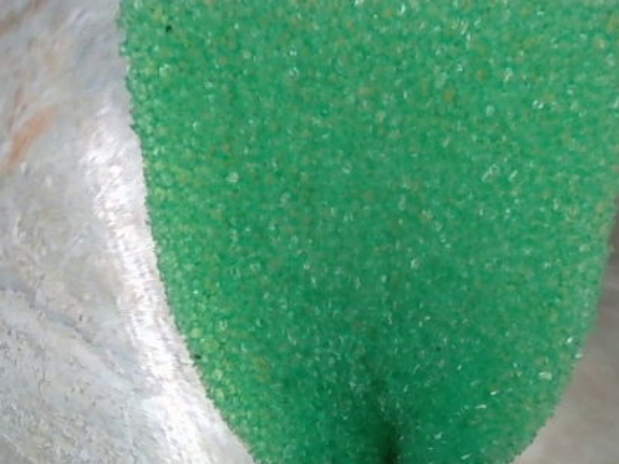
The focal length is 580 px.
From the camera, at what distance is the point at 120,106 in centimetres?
22.3

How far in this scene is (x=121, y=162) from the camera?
0.730 ft

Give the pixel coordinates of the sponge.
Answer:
(383, 195)

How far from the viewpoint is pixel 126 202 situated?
0.222 metres

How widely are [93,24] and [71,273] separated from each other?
0.302 feet

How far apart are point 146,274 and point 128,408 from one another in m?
0.051

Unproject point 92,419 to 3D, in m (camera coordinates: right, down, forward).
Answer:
(-0.081, 0.071, 0.222)

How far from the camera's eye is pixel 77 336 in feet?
0.735

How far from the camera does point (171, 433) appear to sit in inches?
8.55

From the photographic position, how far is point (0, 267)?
229 mm

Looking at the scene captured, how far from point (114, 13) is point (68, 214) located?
0.248 ft

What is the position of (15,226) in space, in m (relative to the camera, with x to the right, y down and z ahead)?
(-0.109, -0.002, 0.229)

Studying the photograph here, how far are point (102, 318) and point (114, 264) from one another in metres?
0.021

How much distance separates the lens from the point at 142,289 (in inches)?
8.67

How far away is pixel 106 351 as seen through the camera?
222mm
